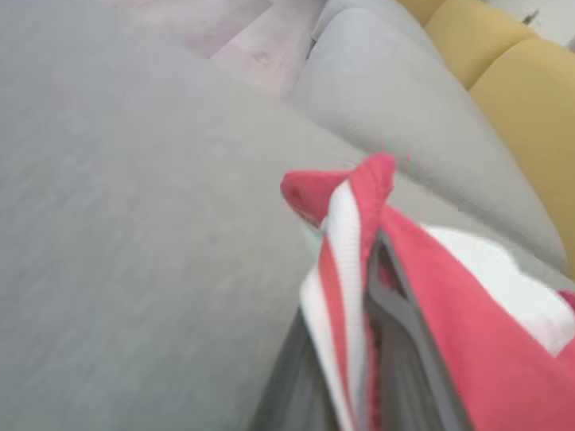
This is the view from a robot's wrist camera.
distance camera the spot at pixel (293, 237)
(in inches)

~9 inches

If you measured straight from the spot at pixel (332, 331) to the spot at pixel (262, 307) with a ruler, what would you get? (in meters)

~0.11 meters

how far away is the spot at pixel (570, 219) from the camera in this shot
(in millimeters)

~742 millimeters

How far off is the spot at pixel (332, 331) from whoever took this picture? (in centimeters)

~7 centimeters

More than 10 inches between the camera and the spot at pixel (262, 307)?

no

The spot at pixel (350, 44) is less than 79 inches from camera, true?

yes

